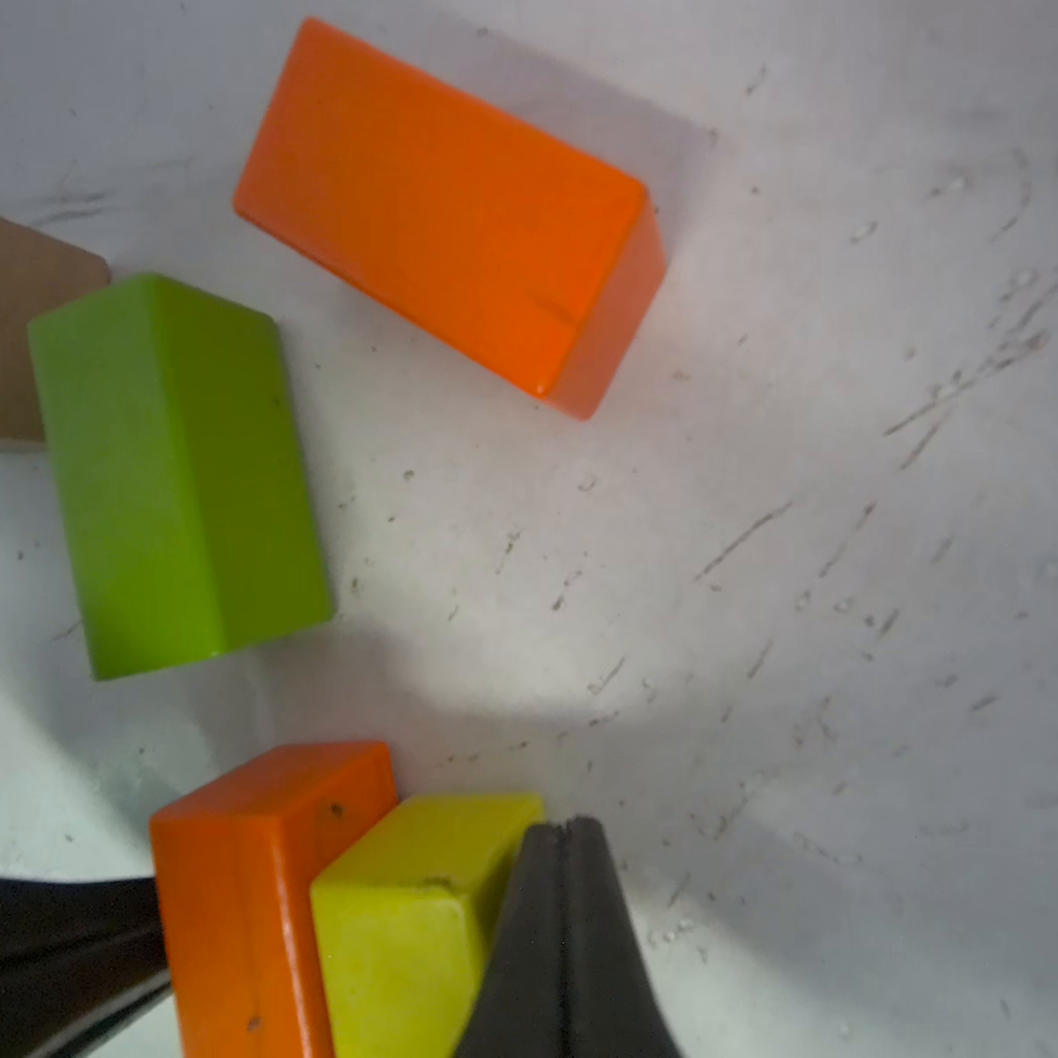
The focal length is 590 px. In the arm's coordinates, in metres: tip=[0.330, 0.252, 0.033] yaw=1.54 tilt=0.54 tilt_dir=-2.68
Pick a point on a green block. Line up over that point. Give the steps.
Green block: pixel (171, 435)
Spot straight below the gripper: (584, 809)
Error right in the picture ≈ -0.062 m
Error up in the picture ≈ 0.063 m
Picture right, in the arm's axes = (cos(yaw), sin(yaw)) = (cos(1.54), sin(1.54)) = (0.031, 1.000)
Picture up, in the arm's axes = (-sin(yaw), cos(yaw)) = (-1.000, 0.031)
Move = error right · picture right + error up · picture up = -0.062 · (0.031, 1.000) + 0.063 · (-1.000, 0.031) = (-0.065, -0.060) m
Goal = tip + move = (0.330, 0.252) + (-0.065, -0.060) = (0.265, 0.192) m
Distance to move = √((-0.065)² + (-0.060)²) = 0.088 m
Lined up before the move (within 0.02 m)? 0.088 ≥ 0.02, so no
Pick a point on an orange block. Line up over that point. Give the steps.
Orange block: pixel (476, 222)
Spot straight below the gripper: (584, 809)
Error right in the picture ≈ -0.009 m
Error up in the picture ≈ 0.089 m
Picture right, in the arm's axes = (cos(yaw), sin(yaw)) = (cos(1.54), sin(1.54)) = (0.031, 1.000)
Picture up, in the arm's axes = (-sin(yaw), cos(yaw)) = (-1.000, 0.031)
Move = error right · picture right + error up · picture up = -0.009 · (0.031, 1.000) + 0.089 · (-1.000, 0.031) = (-0.089, -0.006) m
Goal = tip + move = (0.330, 0.252) + (-0.089, -0.006) = (0.241, 0.246) m
Distance to move = √((-0.089)² + (-0.006)²) = 0.089 m
Lined up before the move (within 0.02 m)? 0.089 ≥ 0.02, so no
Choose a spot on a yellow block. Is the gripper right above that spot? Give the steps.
Yellow block: pixel (406, 897)
Spot straight below the gripper: (584, 809)
Error right in the picture ≈ -0.019 m
Error up in the picture ≈ -0.001 m
Picture right, in the arm's axes = (cos(yaw), sin(yaw)) = (cos(1.54), sin(1.54)) = (0.031, 1.000)
Picture up, in the arm's axes = (-sin(yaw), cos(yaw)) = (-1.000, 0.031)
Move = error right · picture right + error up · picture up = -0.019 · (0.031, 1.000) + (-0.001) · (-1.000, 0.031) = (0.000, -0.019) m
Goal = tip + move = (0.330, 0.252) + (0.000, -0.019) = (0.330, 0.233) m
Distance to move = √(0.000² + (-0.019)²) = 0.019 m
Lined up (within 0.02 m)? 0.019 < 0.02, so yes
